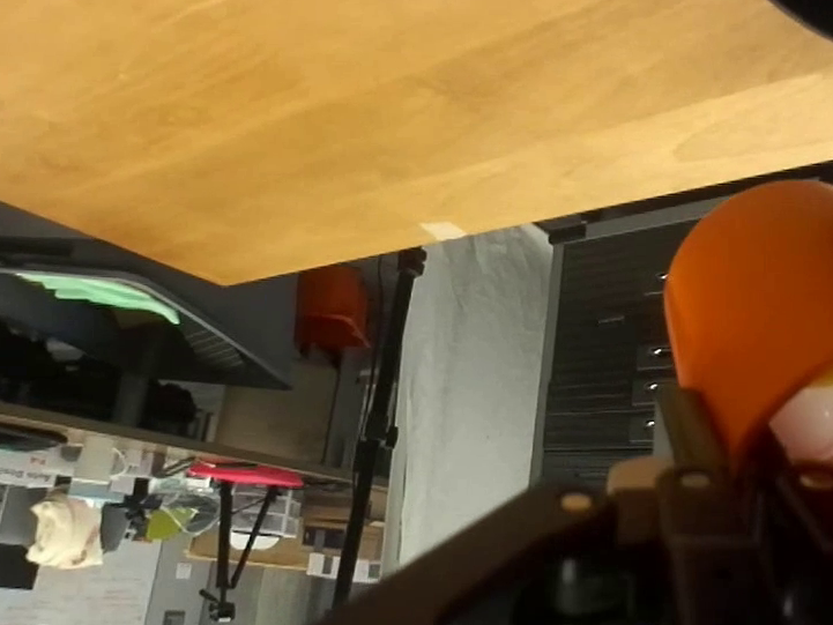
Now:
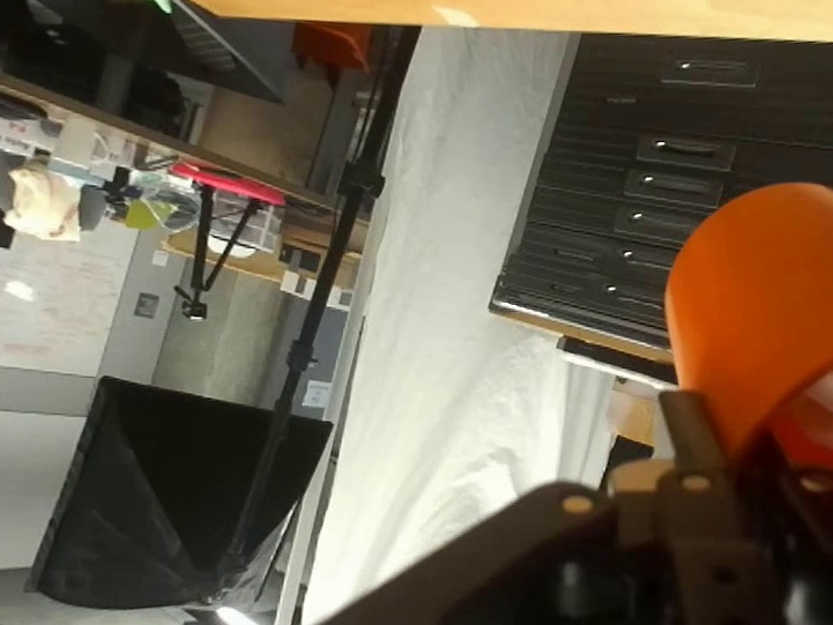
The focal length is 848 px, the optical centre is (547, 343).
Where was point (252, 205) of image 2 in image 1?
[271, 492]
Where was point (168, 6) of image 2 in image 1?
[175, 318]
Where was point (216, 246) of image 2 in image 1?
[238, 542]
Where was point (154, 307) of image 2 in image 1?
[180, 624]
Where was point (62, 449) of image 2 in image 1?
out of view
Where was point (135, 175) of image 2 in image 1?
[154, 483]
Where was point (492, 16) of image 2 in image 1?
[475, 221]
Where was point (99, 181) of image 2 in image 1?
[119, 497]
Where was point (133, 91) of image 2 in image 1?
[147, 407]
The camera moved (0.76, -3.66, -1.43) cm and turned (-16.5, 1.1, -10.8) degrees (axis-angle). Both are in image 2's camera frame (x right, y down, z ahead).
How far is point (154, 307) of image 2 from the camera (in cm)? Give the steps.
Match in image 1: (180, 624)
Lens distortion: small
With the camera's turn undone = (180, 624) rotated by (16.5, -1.1, 10.8) degrees = (153, 301)
Shift in y = 301 − 307 = -6 px, too small to triangulate
Estimated depth ≈ 487.0 cm
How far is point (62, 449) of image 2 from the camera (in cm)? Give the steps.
Match in image 1: out of view, so can't triangulate
Estimated depth ≈ 479.8 cm
